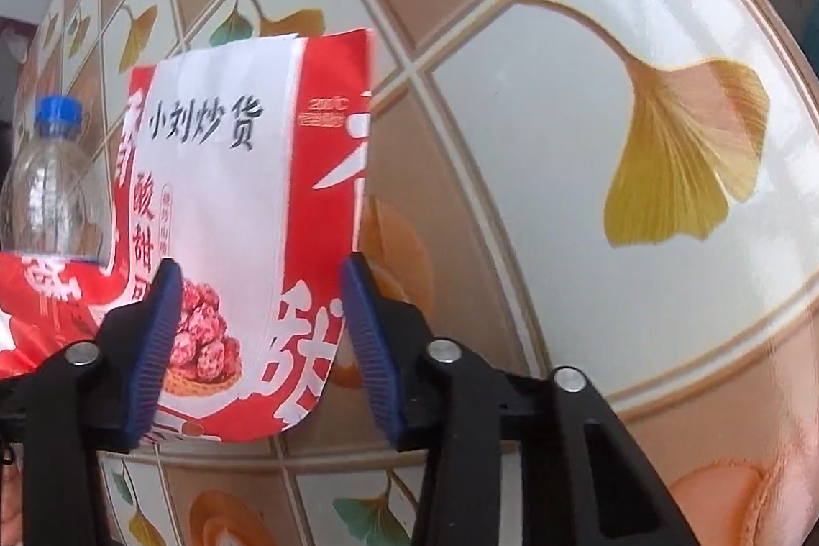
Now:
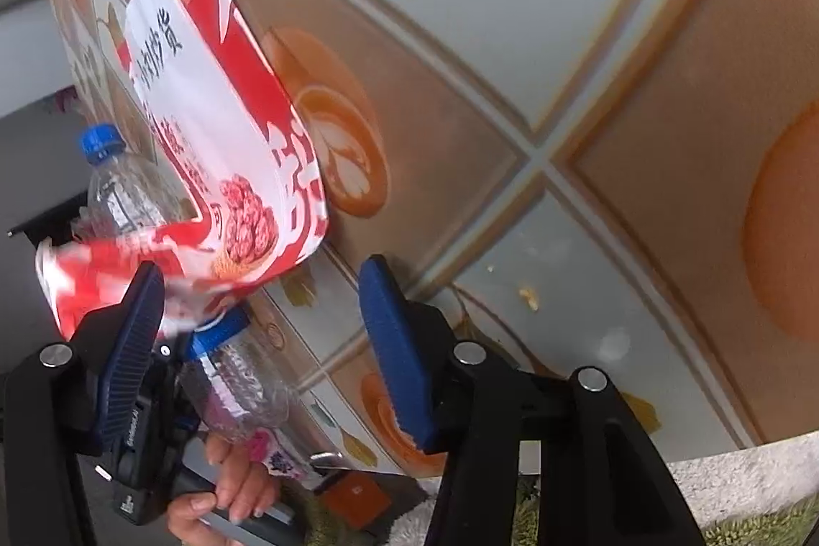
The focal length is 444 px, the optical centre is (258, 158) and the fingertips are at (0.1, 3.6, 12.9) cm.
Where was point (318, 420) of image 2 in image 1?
[113, 490]
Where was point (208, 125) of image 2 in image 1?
[213, 230]
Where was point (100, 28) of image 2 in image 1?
[119, 15]
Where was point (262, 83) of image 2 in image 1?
[332, 252]
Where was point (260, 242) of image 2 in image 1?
[208, 365]
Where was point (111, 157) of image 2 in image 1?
[59, 137]
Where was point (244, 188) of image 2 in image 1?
[206, 300]
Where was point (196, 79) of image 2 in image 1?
[241, 186]
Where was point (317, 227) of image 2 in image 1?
[302, 398]
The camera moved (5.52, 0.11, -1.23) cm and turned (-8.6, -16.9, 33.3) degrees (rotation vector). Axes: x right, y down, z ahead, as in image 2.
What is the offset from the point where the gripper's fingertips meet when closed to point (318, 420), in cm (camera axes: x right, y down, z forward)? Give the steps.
Match in image 1: (113, 490)
Lens distortion: large, but it mostly cancels out here
Corrected for the turn = (113, 490) rotated by (8.6, 16.9, -33.3) degrees = (417, 388)
Parallax in x = 417 - 318 = 99 px
Pixels from centre = 417 - 258 = 159 px
Depth = (focal length * move right - pixels from centre * move ahead) / parallax = (444 * 5.52 - 159 * (-1.23)) / 99 = (2450.88 - (-195.57)) / 99 = 2646.45 / 99 = 26.7 cm
Right of the camera: about 4.2 cm
Down from the camera: about 18.1 cm
From the fingertips = (right, down, depth) - fingertips = (4.2, 18.1, 26.7) - (0.1, 3.6, 12.9) = (4.1, 14.5, 13.8) cm
Would closing now pinch that exact spot? no
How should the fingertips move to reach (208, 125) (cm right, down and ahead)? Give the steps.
Match in image 1: (213, 230)
Lens distortion: small
Corrected for the turn = (213, 230) rotated by (8.6, 16.9, -33.3) degrees = (367, 142)
Parallax in x = 367 - 208 = 159 px
Pixels from centre = 367 - 258 = 109 px
Depth = (focal length * move right - pixels from centre * move ahead) / parallax = (444 * 5.52 - 109 * (-1.23)) / 159 = (2450.88 - (-134.07)) / 159 = 2584.95 / 159 = 16.3 cm
Right of the camera = (x - centre x) * depth / focal length = (208 - 258) * 16.3 / 444 = -1.8 cm
Down from the camera = (y - centre y) * depth / focal length = (125 - 158) * 16.3 / 444 = -1.2 cm
From the fingertips = (right, down, depth) - fingertips = (-1.8, -1.2, 16.3) - (0.1, 3.6, 12.9) = (-1.9, -4.8, 3.4) cm
Would closing now pinch that exact spot? no
